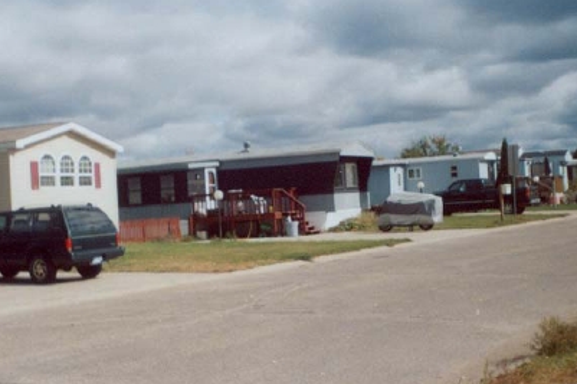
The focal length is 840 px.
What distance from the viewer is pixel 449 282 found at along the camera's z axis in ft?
48.1

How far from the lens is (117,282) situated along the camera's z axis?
57.4 ft

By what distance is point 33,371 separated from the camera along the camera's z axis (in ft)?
28.5

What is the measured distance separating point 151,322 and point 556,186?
46.2 metres

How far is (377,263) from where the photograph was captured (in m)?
19.1

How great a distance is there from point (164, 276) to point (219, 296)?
414 cm

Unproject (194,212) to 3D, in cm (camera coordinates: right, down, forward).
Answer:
(-374, 80, 3343)

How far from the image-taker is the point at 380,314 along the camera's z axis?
449 inches

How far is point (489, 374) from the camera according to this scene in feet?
23.8

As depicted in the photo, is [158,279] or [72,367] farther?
[158,279]

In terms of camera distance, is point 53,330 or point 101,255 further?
point 101,255

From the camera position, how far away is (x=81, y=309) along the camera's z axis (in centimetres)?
1372

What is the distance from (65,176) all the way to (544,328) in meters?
20.3

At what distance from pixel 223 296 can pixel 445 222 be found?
73.9ft

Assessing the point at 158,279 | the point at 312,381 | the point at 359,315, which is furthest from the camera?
the point at 158,279

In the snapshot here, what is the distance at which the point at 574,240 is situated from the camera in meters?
22.4

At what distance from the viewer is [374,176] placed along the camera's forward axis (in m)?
48.6

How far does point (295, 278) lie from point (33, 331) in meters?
6.41

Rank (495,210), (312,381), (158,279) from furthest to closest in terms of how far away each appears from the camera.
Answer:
(495,210) → (158,279) → (312,381)

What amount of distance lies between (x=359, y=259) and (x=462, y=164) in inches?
1309

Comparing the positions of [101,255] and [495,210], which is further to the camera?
[495,210]

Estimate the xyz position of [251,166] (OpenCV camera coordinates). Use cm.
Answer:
(-167, -116, 3736)

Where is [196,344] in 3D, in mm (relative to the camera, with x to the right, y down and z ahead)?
(-1068, 1767, 9772)
